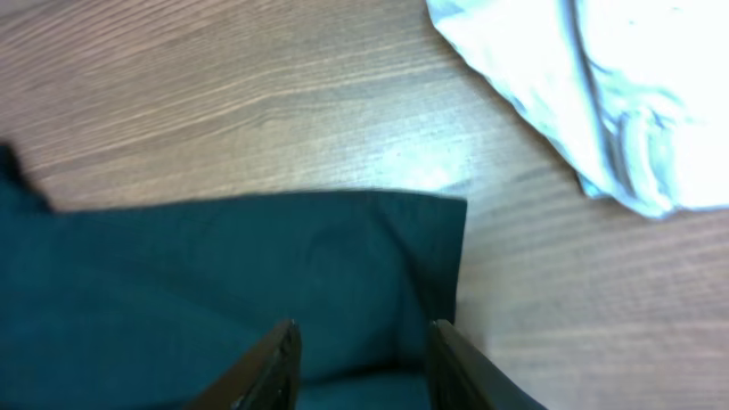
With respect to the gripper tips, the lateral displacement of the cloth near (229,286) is 114 mm to the left.
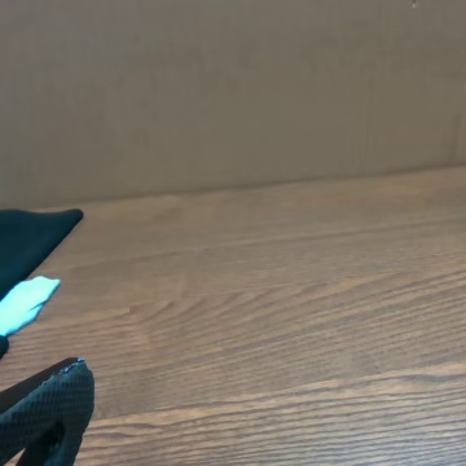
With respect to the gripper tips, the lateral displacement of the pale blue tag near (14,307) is 264 mm to the left.
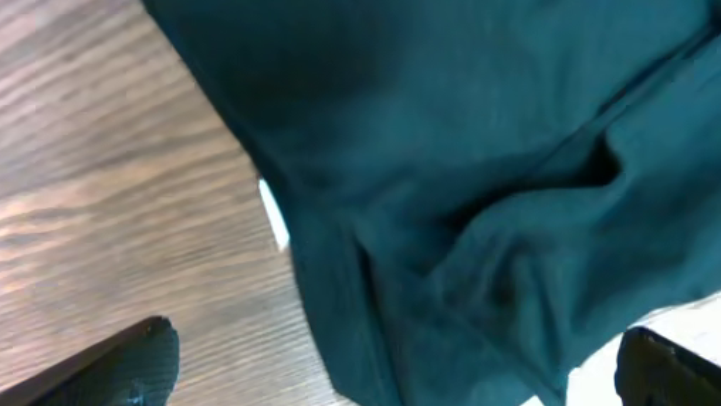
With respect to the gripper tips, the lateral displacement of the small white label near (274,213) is 48 mm to the left.
